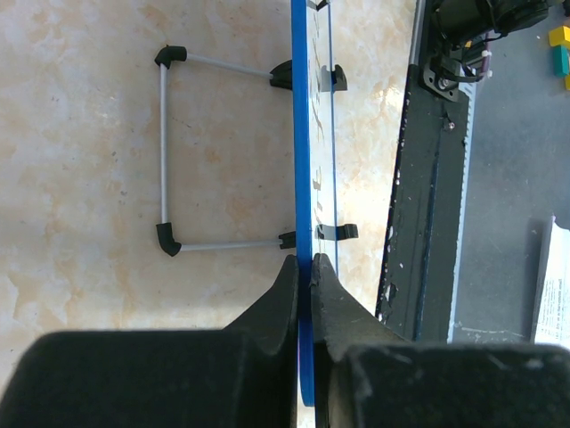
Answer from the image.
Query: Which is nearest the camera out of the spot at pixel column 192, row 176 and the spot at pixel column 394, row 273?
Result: spot at pixel column 192, row 176
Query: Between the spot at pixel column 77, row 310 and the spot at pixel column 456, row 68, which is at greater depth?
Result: spot at pixel column 456, row 68
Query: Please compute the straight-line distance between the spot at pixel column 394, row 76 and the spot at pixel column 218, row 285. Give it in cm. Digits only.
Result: 31.1
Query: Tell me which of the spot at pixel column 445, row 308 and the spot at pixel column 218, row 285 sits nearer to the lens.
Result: spot at pixel column 218, row 285
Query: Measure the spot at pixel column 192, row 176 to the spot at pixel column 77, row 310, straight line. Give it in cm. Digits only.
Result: 12.2
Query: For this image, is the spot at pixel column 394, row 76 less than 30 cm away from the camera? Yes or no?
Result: no
